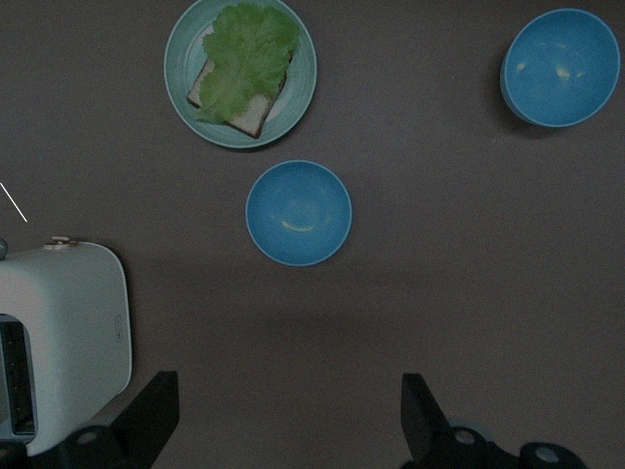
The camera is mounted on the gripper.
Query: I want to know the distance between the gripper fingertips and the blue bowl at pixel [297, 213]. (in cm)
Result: 36.9 cm
